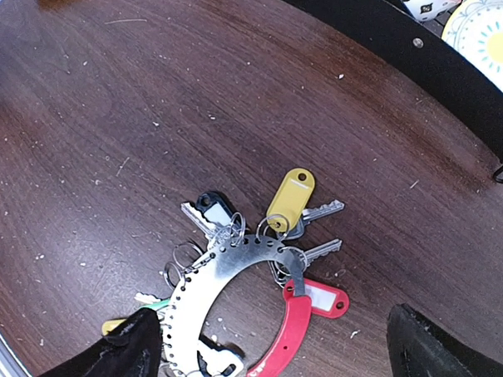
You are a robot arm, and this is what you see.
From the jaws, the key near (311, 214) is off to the right as seen in the photo.
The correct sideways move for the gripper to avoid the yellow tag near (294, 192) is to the left.
